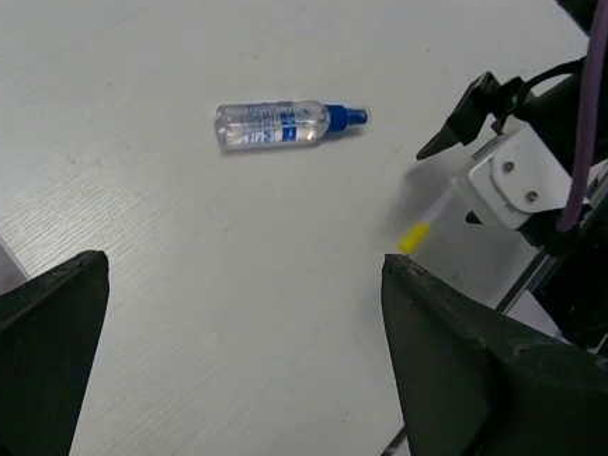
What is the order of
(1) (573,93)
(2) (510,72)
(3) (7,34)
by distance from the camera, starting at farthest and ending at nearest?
(2) (510,72), (3) (7,34), (1) (573,93)

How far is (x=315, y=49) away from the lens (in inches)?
19.54

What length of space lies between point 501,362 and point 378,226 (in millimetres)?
389

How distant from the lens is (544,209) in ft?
0.97

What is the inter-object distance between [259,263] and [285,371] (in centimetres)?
8.0

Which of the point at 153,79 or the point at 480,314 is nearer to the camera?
the point at 480,314

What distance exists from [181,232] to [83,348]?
10.82 inches

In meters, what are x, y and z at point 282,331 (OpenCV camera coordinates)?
(-0.016, 0.076, 0.407)

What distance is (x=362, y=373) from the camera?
42.2 cm

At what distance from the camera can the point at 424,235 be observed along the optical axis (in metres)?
0.48

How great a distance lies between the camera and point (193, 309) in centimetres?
38.7

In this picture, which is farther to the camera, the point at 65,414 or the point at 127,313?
the point at 127,313

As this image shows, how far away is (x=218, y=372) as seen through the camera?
38.1cm

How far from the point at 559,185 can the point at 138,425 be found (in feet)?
0.94

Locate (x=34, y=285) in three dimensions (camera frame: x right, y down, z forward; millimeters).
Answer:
(-56, 12, 111)

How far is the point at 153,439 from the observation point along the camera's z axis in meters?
0.35

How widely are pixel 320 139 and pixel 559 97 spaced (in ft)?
0.63

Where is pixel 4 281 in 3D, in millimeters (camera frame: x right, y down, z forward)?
(-172, 31, 305)

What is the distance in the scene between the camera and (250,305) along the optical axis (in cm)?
40.4

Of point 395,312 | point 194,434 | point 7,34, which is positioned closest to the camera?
point 395,312

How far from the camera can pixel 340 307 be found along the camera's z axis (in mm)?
431

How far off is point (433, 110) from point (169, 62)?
0.25m
